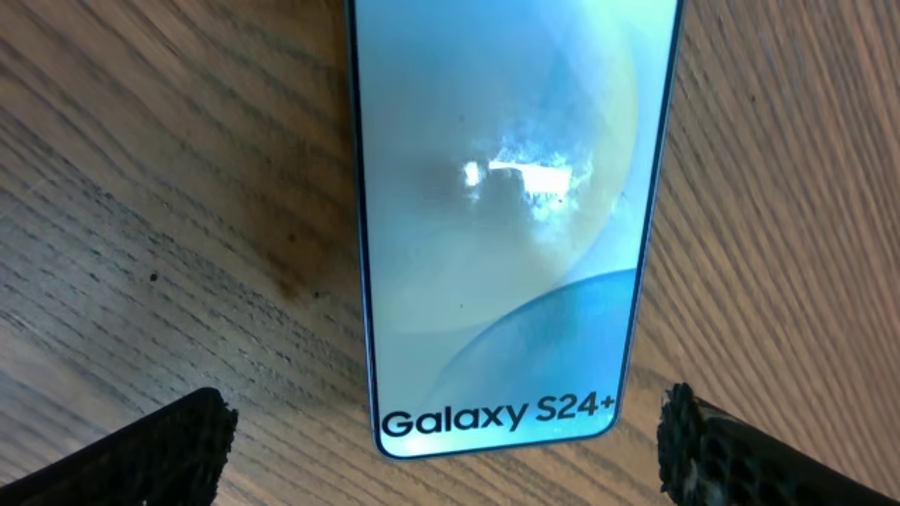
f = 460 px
Query: Estimate the distance between the camera and the phone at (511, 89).
Result: around 10.5cm
Query: What planar move lines the claw up with the phone, no forward motion?
Result: right by 1.5cm and up by 6.0cm
